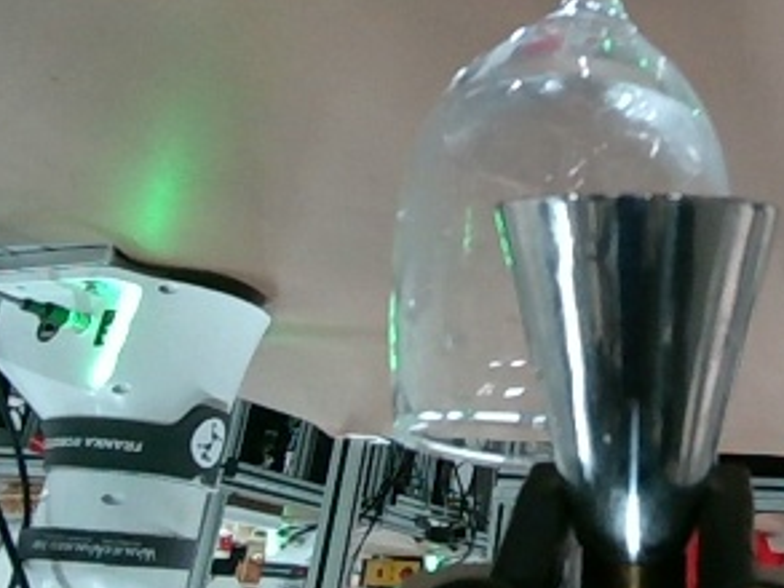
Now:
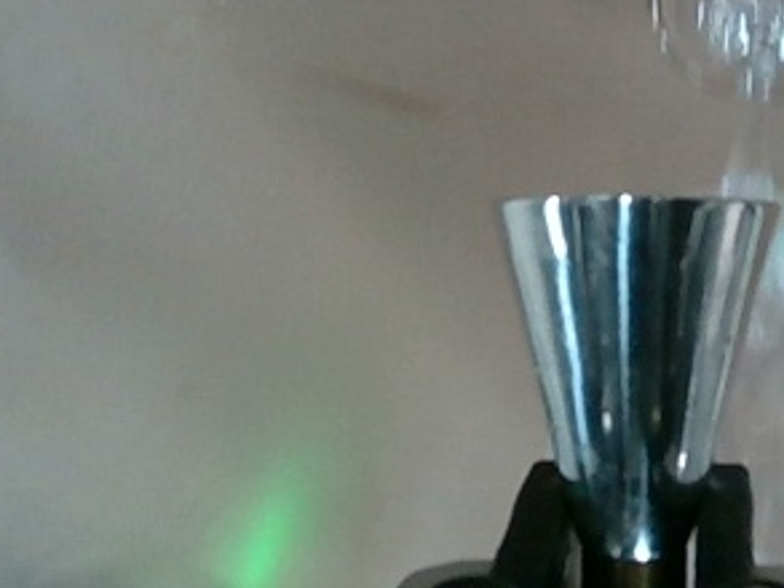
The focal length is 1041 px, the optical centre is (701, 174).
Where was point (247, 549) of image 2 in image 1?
[141, 208]
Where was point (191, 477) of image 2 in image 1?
[73, 150]
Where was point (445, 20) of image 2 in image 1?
out of view
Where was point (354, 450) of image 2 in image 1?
[235, 134]
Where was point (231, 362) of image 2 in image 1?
[95, 58]
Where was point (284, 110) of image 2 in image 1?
out of view
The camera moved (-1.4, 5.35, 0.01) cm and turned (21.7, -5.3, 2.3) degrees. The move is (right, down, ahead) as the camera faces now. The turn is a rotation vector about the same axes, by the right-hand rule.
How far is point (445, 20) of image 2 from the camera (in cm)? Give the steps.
In image 1: out of view, so can't triangulate
Depth ≈ 33.8 cm
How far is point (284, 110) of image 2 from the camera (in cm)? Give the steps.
In image 1: out of view, so can't triangulate
Depth ≈ 37.2 cm
